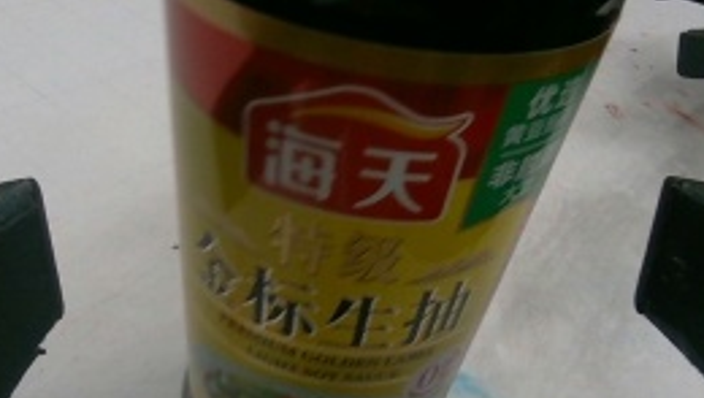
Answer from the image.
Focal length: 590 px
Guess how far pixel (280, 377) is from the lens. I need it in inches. 4.8 in
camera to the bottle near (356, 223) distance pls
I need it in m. 0.098 m
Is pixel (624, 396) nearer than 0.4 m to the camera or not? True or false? true
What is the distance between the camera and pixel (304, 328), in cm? 11.2 cm
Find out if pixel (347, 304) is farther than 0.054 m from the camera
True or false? true
